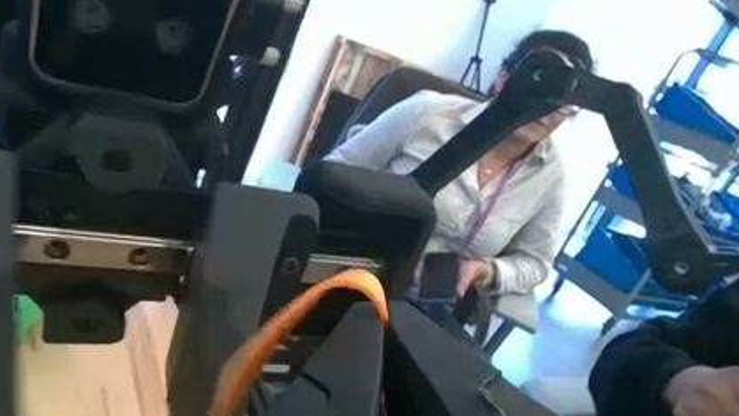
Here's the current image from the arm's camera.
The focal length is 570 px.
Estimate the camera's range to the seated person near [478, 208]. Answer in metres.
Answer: 1.195 metres
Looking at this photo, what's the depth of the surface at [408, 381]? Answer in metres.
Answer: 0.081 metres
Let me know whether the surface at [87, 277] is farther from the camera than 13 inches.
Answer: no
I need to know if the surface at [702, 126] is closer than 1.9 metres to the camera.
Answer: no
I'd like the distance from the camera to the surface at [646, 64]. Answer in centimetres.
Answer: 395.2 centimetres
